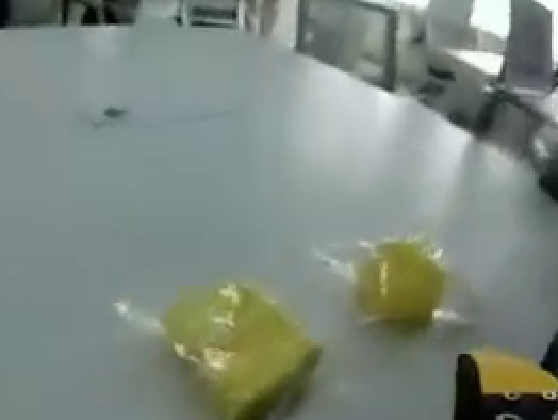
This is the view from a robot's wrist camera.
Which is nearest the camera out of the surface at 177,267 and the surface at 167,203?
surface at 177,267
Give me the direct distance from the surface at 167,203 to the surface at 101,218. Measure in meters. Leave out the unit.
0.066
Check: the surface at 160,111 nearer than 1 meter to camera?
Yes.
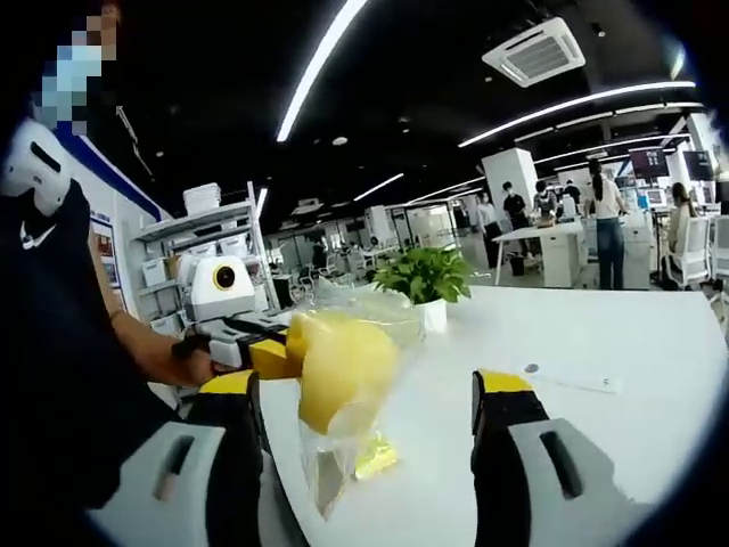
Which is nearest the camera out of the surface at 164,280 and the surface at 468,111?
surface at 164,280
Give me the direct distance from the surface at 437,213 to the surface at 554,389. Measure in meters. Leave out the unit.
5.611
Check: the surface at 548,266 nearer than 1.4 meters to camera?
No.
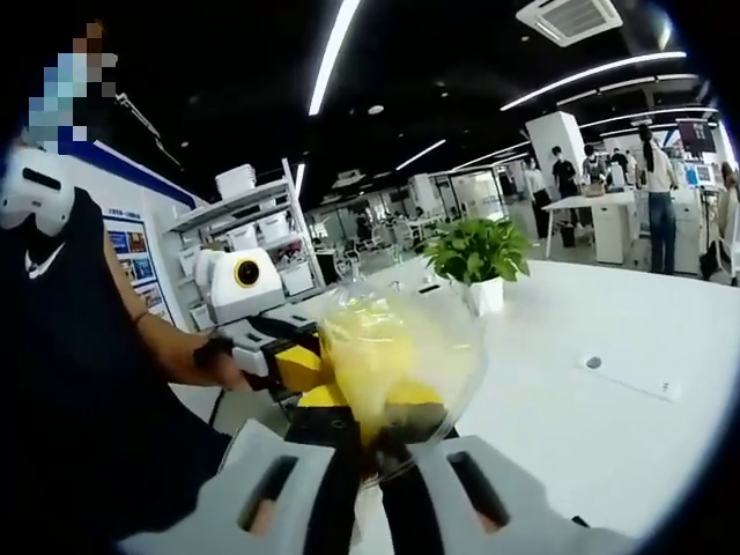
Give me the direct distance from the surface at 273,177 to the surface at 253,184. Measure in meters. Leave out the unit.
1.943
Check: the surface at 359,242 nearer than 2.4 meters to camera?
No.
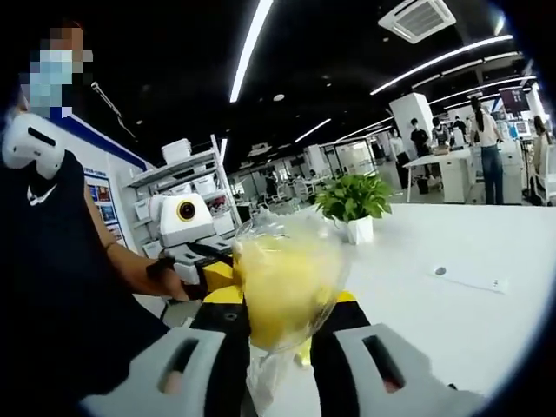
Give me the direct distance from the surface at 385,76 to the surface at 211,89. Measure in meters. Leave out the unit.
3.296
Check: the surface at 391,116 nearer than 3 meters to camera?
No.
